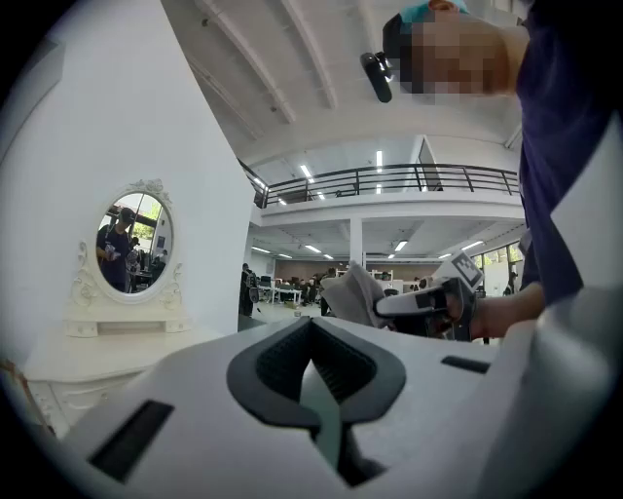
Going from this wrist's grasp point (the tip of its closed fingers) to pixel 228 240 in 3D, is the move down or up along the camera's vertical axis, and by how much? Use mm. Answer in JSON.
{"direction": "up", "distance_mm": 104}

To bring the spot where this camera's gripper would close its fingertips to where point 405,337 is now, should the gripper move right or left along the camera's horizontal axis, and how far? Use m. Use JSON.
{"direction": "right", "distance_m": 0.045}

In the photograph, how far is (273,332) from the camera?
0.082m

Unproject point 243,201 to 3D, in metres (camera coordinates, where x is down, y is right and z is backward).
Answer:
(-0.440, -0.670, -1.323)

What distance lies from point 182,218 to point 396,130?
4.129 m

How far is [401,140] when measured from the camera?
10.036ft

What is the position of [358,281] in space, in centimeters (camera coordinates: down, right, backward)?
(5.2, 6.9, -20.9)

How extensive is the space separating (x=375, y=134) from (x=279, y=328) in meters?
4.015

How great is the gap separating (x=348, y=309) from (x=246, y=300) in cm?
425.3

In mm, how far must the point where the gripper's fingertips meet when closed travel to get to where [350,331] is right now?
32

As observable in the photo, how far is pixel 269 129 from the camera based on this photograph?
343.5 cm

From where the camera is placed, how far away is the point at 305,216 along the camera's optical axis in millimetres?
3336

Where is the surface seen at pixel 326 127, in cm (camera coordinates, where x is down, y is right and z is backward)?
(-298.5, 35.4, -307.2)

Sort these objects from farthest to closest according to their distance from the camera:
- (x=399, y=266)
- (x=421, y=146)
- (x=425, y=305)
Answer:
(x=399, y=266)
(x=421, y=146)
(x=425, y=305)

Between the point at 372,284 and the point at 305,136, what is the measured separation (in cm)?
424.3

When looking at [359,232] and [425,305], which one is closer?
[425,305]

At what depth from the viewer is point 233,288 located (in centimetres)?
117.4

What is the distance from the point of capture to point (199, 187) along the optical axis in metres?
0.855

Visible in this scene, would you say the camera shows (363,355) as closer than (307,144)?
Yes

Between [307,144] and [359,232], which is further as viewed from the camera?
[307,144]

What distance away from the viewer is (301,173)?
4.555 meters

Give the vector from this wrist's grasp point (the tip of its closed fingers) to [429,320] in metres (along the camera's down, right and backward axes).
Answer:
(0.057, 0.167, -0.060)

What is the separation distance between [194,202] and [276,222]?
2.819m

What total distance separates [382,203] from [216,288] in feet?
9.785

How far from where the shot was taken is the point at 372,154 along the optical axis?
3.591 meters

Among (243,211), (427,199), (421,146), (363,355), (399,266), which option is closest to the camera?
(363,355)

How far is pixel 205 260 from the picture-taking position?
929mm
